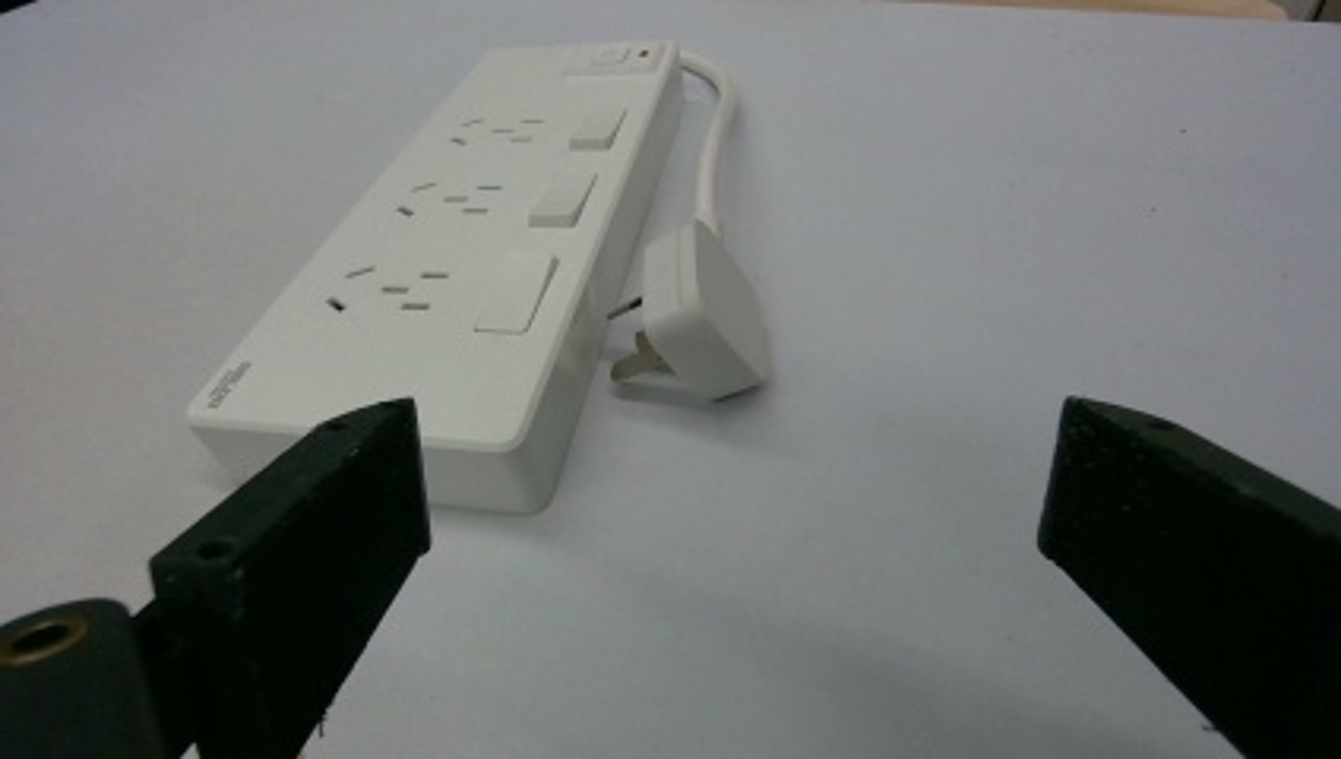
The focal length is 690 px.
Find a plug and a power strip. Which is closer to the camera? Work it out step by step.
Plug: at (700, 339), depth ~ 15.7 cm
Power strip: at (453, 292), depth ~ 17.9 cm
Comparison: 15.7 < 17.9
Closer to the camera: plug
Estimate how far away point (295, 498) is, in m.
0.069
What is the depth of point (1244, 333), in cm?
17.5
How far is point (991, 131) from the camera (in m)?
0.255
